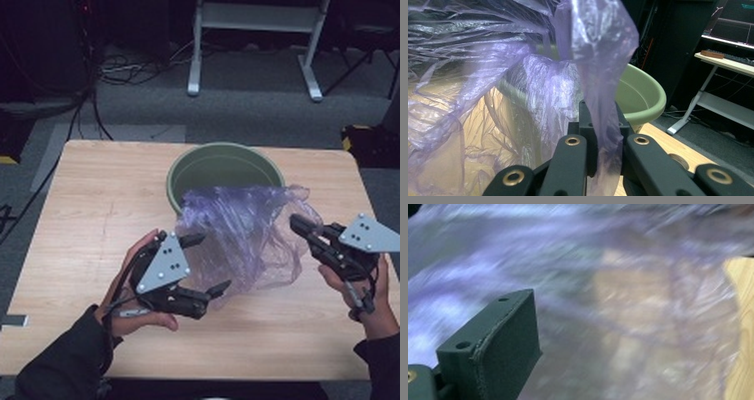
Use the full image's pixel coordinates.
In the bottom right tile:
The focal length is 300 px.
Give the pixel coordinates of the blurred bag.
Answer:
[624,275]

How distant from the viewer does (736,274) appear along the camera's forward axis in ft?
1.465

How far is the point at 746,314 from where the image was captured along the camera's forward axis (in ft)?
1.226

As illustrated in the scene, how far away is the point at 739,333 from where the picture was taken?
0.350 metres

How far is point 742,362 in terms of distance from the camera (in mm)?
317

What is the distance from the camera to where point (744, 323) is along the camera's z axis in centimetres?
36.0
